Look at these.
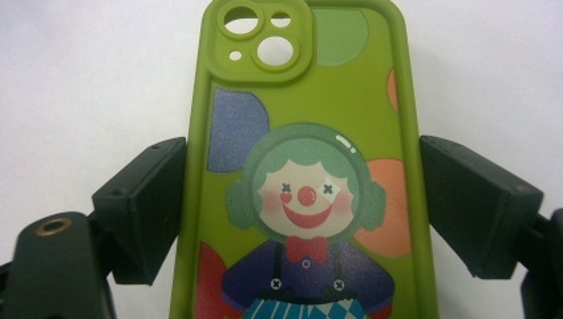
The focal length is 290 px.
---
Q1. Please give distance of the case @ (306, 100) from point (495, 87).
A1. 0.105m

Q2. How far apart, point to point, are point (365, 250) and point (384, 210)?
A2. 0.013m

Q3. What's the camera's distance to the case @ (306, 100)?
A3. 0.092m

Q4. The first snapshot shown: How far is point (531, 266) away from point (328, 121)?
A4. 0.059m

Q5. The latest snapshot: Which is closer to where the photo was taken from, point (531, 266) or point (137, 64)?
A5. point (531, 266)

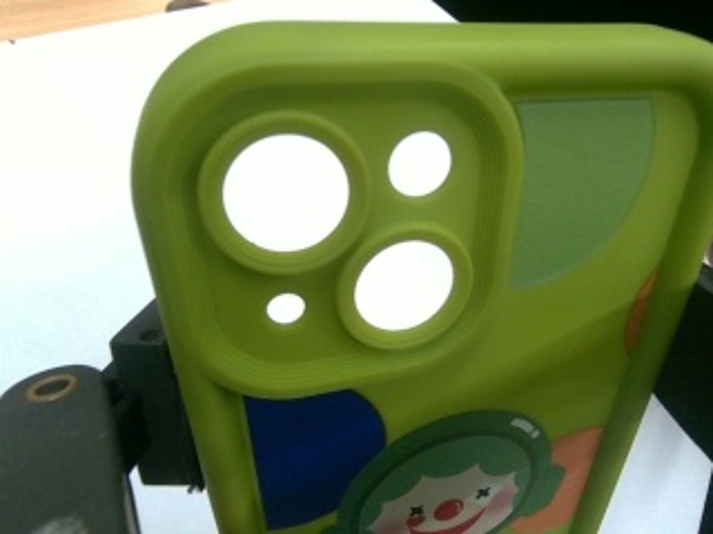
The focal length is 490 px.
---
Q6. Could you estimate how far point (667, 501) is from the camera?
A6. 0.269m

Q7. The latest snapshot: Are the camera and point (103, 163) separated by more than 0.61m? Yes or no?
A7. no

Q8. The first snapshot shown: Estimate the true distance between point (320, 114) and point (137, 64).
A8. 0.134m

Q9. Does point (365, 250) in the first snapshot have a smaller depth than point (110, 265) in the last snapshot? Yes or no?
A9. yes

